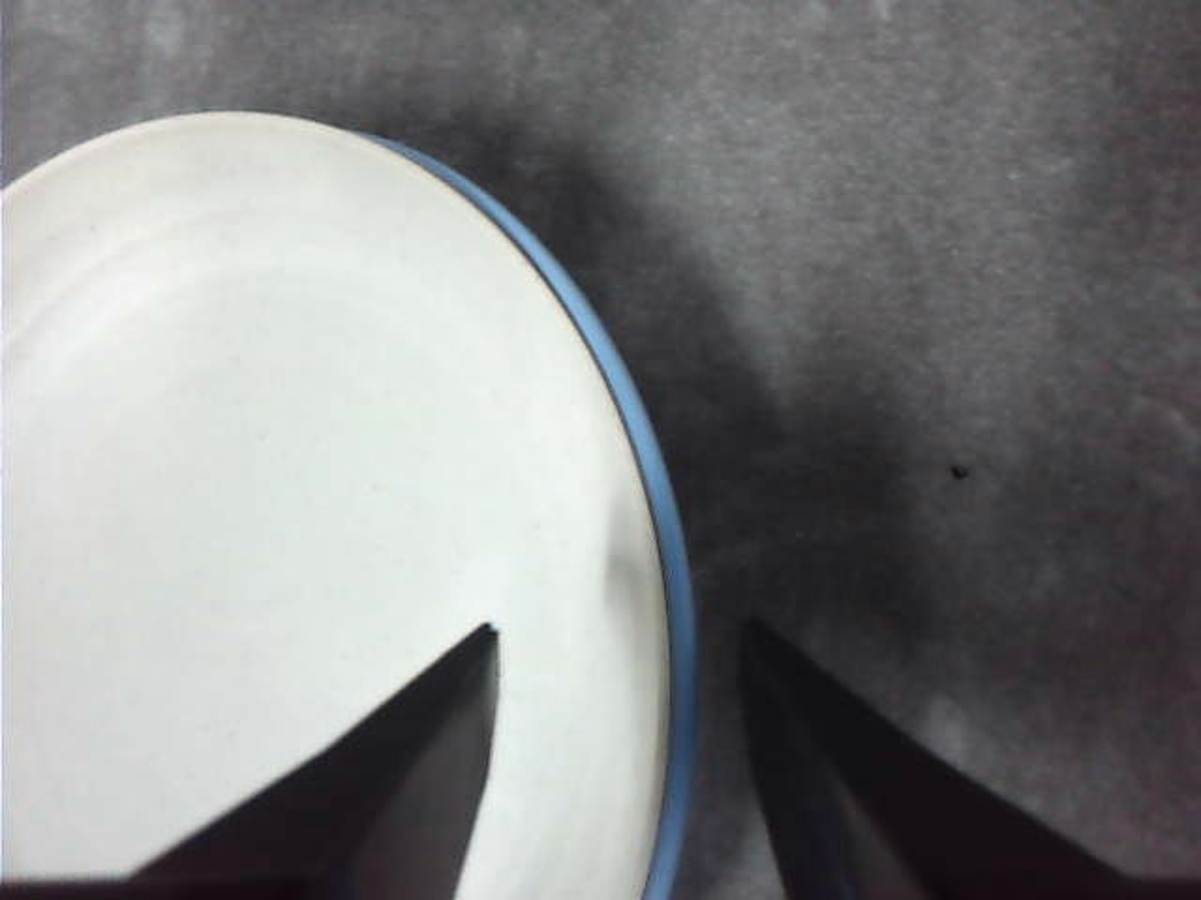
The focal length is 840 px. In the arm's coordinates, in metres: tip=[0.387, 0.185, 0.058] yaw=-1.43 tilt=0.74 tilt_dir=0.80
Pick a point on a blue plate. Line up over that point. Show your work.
Blue plate: at (663, 524)
Spot straight below the gripper: (634, 649)
Error right in the picture ≈ 0.008 m
Error up in the picture ≈ 0.018 m
Picture right, in the arm's axes = (cos(yaw), sin(yaw)) = (cos(-1.43), sin(-1.43)) = (0.140, -0.990)
Picture up, in the arm's axes = (-sin(yaw), cos(yaw)) = (0.990, 0.140)
Move = error right * picture right + error up * picture up = 0.008 * (0.140, -0.990) + 0.018 * (0.990, 0.140) = (0.019, -0.005) m
New position = tip + move = (0.387, 0.185) + (0.019, -0.005) = (0.406, 0.180) m
Length of the move = sqrt(0.019^2 + (-0.005)^2) = 0.01965 m
Lined up to begin with (within 0.02 m)? 0.01965 < 0.02, so yes
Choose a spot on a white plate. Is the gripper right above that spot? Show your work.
White plate: at (284, 430)
Spot straight below the gripper: (634, 649)
Error right in the picture ≈ -0.084 m
Error up in the picture ≈ 0.043 m
Picture right, in the arm's axes = (cos(yaw), sin(yaw)) = (cos(-1.43), sin(-1.43)) = (0.140, -0.990)
Picture up, in the arm's axes = (-sin(yaw), cos(yaw)) = (0.990, 0.140)
Move = error right * picture right + error up * picture up = -0.084 * (0.140, -0.990) + 0.043 * (0.990, 0.140) = (0.031, 0.089) m
New position = tip + move = (0.387, 0.185) + (0.031, 0.089) = (0.418, 0.274) m
Length of the move = sqrt(0.031^2 + 0.089^2) = 0.094 m
Lined up (within 0.02 m)? 0.094 >= 0.02, so no
